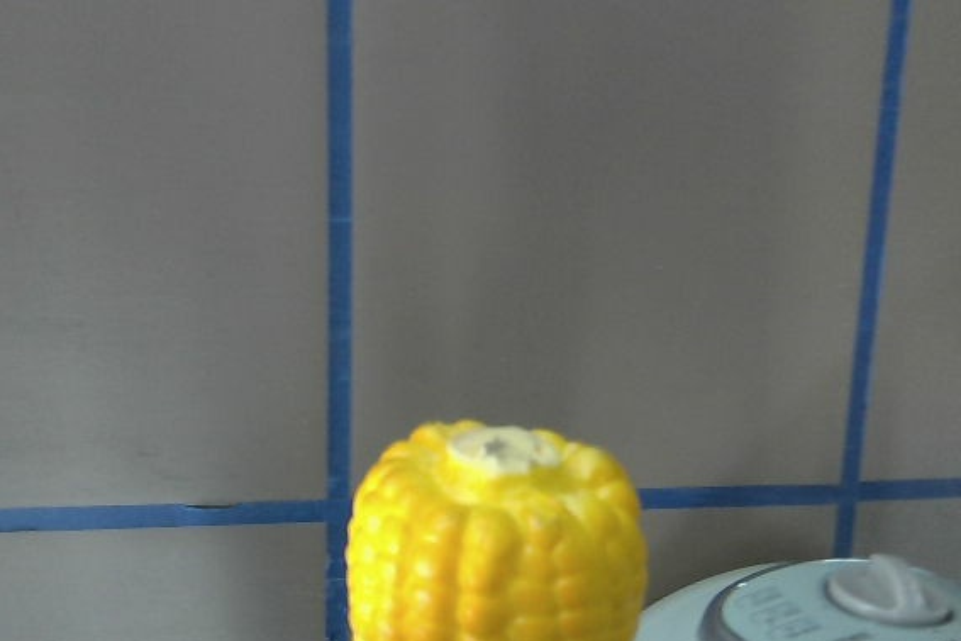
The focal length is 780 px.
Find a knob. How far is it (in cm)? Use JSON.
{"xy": [880, 589], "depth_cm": 28.0}
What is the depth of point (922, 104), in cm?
33.9
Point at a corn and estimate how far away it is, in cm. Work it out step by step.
Position in the image: (495, 546)
Opposite edges: (349, 618), (636, 618)
Apparent span = 636 - 349 = 287 px
Actual span ≈ 4.8 cm
Depth = focal length * actual span / apparent span = 780 * 4.8 / 287 = 13.0 cm
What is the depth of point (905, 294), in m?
0.35
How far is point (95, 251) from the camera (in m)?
0.30
